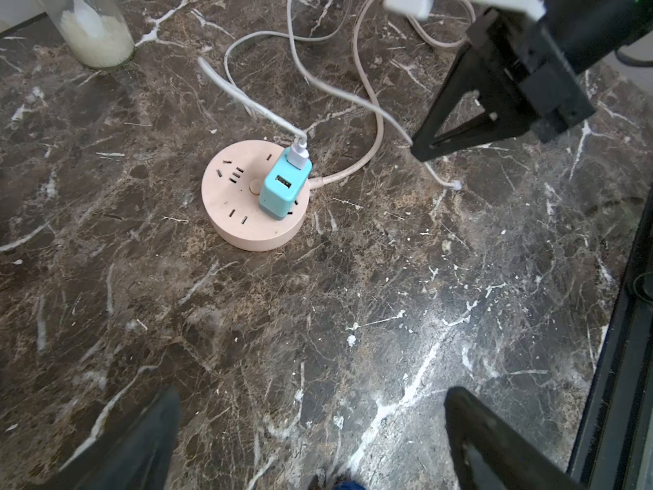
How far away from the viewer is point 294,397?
9.24 inches

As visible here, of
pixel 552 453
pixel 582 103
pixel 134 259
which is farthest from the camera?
pixel 552 453

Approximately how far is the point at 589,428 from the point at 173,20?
2.045 ft

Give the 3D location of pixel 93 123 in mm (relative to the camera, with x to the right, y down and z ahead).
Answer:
(-244, -118, 271)

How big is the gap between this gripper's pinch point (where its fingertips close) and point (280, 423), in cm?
16.2

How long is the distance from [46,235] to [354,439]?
1.046 ft

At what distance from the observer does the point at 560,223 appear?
356 millimetres

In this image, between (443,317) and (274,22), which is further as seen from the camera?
(274,22)

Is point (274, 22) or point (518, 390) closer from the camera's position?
point (518, 390)

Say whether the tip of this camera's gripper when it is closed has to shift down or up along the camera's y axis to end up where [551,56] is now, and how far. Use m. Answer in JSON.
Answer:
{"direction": "up", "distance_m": 0.146}

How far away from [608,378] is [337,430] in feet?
0.954

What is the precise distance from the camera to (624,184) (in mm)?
401

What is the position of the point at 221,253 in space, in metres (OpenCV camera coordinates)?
(-0.102, 0.008, 0.259)

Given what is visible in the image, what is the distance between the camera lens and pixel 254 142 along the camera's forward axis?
270 mm

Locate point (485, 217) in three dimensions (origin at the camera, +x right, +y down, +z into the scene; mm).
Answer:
(185, -31, 335)

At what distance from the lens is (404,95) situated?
37.1 centimetres

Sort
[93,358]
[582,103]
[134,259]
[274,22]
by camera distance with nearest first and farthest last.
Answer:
1. [582,103]
2. [93,358]
3. [134,259]
4. [274,22]

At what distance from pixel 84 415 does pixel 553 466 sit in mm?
283

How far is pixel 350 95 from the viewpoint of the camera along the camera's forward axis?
0.345m

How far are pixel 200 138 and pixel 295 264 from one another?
16.6 cm

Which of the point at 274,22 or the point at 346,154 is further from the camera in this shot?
the point at 274,22

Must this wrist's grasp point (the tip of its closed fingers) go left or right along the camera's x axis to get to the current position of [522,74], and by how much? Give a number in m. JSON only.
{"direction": "right", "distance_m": 0.127}

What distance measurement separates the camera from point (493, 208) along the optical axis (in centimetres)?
34.1

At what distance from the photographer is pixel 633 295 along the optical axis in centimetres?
34.1

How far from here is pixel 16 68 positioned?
0.273 metres

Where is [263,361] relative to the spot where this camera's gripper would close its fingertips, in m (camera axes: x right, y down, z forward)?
(-0.050, 0.045, 0.142)

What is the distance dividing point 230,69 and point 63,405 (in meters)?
0.351
